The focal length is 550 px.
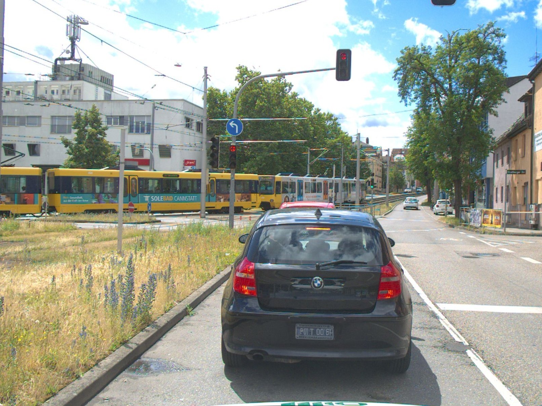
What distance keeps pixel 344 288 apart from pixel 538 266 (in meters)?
10.5

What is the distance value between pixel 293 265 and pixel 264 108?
226 feet

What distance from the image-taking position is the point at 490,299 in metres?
8.67

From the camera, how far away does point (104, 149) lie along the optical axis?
6324 centimetres

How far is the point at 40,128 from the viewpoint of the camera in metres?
74.2

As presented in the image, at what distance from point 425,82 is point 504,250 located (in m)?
24.0

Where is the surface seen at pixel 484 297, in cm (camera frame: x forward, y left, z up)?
(881, -350, -148)

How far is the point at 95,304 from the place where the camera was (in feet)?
22.4

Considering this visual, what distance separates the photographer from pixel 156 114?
69.9m

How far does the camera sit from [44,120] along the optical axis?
73975 millimetres

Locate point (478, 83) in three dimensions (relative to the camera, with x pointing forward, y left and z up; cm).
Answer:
(3632, -1398, 774)

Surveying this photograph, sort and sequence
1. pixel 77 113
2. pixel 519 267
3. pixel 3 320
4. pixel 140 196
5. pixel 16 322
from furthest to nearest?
pixel 77 113, pixel 140 196, pixel 519 267, pixel 16 322, pixel 3 320

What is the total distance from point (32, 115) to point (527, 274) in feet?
244

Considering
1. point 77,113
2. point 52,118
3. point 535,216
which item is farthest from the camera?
point 52,118

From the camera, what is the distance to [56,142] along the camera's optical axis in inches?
2898

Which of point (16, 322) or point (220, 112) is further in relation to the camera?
point (220, 112)

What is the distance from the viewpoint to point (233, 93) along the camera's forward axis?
79.7 m

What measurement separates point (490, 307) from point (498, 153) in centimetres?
3808

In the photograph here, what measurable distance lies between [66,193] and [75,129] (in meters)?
25.3

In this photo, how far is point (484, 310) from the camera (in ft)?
25.4

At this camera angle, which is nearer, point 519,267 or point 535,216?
point 519,267

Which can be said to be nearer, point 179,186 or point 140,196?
point 140,196

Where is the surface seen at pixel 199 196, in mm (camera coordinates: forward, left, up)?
(46309, 6041, 572)
